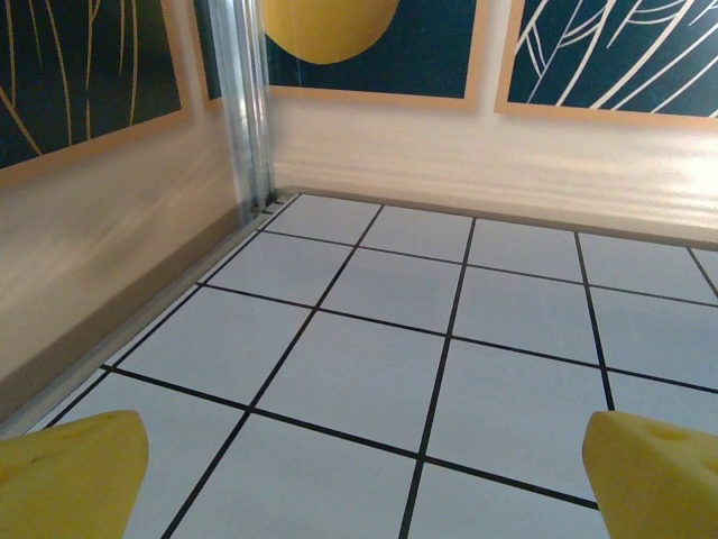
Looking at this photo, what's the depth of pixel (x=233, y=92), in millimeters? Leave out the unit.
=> 474
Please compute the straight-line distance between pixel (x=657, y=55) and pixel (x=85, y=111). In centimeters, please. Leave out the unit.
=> 46.9
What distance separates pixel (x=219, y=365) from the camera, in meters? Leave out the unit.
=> 0.284
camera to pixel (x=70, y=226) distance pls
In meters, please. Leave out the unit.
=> 0.328
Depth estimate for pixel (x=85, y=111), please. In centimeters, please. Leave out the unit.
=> 32.5
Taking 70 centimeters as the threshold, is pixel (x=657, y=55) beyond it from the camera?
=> no
